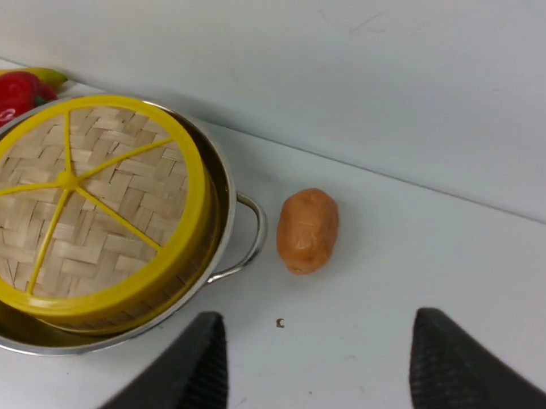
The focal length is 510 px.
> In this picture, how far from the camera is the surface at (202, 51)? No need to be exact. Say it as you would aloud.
fifty-four centimetres
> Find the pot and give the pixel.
(226, 187)
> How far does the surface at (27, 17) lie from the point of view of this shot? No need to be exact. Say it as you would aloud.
sixty-one centimetres
